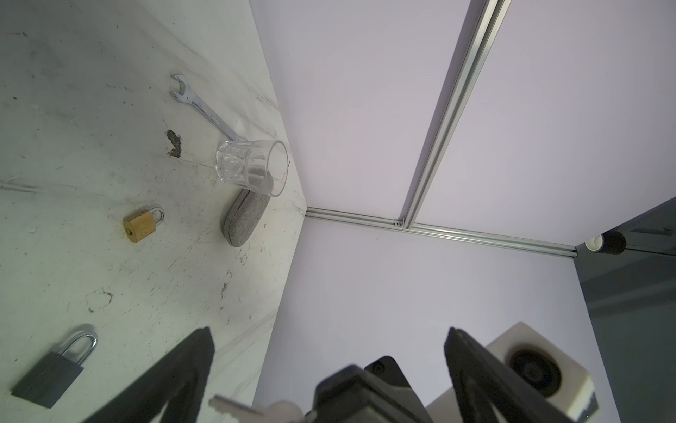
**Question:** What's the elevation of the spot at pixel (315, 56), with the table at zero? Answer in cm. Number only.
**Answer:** 9.7

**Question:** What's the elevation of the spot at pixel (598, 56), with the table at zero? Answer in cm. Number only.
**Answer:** 56.0

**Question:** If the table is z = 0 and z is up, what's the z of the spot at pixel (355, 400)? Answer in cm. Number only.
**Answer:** 24.7

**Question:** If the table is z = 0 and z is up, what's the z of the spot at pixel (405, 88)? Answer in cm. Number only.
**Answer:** 27.9

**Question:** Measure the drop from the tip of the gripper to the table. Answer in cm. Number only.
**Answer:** 23.5

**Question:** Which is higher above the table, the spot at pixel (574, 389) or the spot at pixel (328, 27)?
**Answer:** spot at pixel (574, 389)

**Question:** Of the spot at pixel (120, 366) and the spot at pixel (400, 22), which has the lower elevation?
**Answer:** spot at pixel (120, 366)

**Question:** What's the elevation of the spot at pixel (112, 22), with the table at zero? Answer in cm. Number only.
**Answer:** 0.0

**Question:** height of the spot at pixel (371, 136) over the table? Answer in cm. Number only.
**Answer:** 21.8

